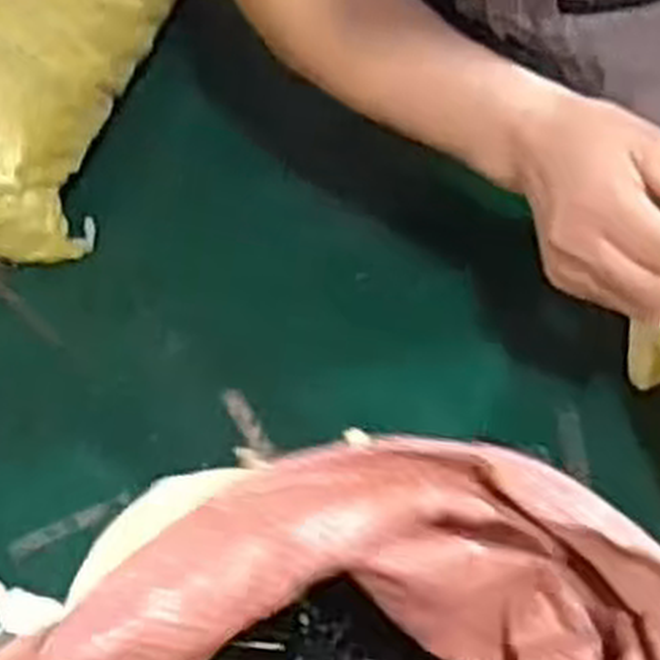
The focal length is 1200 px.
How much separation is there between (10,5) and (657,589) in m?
0.512

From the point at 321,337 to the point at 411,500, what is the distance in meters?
0.302

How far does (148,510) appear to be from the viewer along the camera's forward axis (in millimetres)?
437

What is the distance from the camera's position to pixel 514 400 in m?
0.693

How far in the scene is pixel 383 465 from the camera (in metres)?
0.459

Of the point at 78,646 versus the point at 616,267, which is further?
the point at 616,267

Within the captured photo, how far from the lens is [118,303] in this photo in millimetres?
763

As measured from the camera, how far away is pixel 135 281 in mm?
772

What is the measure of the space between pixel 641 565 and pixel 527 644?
6.7 cm

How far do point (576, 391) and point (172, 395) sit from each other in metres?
0.239

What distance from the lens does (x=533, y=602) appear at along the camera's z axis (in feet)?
1.652

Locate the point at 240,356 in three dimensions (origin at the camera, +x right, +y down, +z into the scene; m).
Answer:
(-0.054, 0.017, 0.738)

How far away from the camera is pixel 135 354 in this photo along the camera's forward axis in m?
0.741

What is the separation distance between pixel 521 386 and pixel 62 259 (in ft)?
0.989

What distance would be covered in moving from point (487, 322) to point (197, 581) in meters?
0.370

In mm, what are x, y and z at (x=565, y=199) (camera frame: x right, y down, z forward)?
(110, -60, 556)

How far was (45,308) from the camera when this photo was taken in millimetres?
762

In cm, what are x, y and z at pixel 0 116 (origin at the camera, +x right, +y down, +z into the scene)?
(-19.1, -12.3, 73.1)

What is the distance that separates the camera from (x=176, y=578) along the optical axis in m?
0.399
